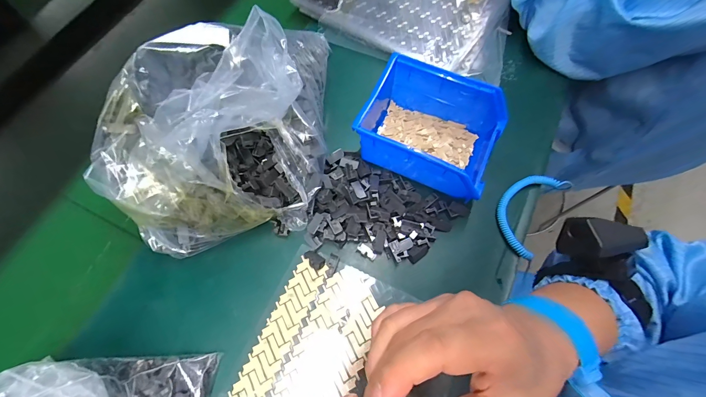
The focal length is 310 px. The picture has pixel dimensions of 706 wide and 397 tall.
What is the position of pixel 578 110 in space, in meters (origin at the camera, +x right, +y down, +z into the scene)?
(0.403, -0.158, 0.547)

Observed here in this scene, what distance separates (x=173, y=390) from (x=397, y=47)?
1.443 feet

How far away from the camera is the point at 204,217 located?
0.906 feet

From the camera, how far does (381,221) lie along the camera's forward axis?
31.7 centimetres

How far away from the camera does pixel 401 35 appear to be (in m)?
0.41

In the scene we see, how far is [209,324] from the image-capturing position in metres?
0.29

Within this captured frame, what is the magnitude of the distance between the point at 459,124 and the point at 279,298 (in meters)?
0.28

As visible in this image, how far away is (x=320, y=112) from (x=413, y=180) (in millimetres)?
128

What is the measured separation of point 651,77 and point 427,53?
0.32 metres

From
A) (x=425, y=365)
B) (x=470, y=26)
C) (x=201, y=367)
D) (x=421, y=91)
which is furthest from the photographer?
(x=470, y=26)

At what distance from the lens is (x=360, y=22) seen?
41.3 centimetres

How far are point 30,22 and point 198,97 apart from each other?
54.7 cm

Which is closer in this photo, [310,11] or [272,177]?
[272,177]

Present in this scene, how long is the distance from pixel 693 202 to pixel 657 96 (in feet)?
3.40

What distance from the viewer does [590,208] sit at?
1.14 m

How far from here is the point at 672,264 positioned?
9.37 inches

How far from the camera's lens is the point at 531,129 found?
37.4 centimetres

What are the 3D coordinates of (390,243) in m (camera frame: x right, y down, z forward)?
(0.038, 0.046, 0.315)

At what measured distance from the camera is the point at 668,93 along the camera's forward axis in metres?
0.44

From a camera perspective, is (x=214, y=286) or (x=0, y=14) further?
(x=0, y=14)

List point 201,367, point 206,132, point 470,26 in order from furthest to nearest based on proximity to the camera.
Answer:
point 470,26 > point 201,367 > point 206,132

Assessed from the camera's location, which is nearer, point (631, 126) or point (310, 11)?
point (310, 11)

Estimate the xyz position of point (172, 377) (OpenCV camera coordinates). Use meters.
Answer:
(-0.152, 0.151, 0.257)
